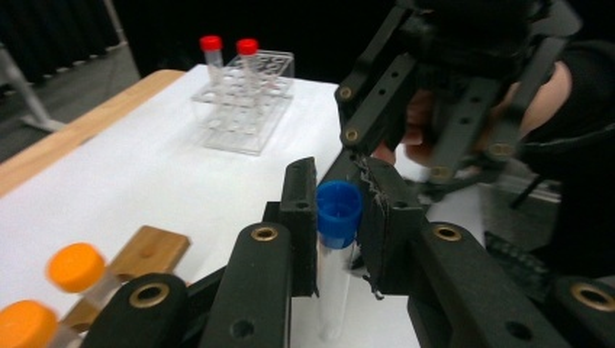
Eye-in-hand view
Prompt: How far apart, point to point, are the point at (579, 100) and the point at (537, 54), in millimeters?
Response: 114 mm

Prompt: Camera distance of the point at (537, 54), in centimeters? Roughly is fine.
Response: 12 cm

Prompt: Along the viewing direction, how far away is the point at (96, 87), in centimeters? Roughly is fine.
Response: 190 cm

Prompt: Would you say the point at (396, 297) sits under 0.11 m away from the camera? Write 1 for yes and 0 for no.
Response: 0

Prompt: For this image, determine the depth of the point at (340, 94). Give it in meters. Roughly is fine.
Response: 0.15 m

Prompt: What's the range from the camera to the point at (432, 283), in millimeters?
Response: 60 mm

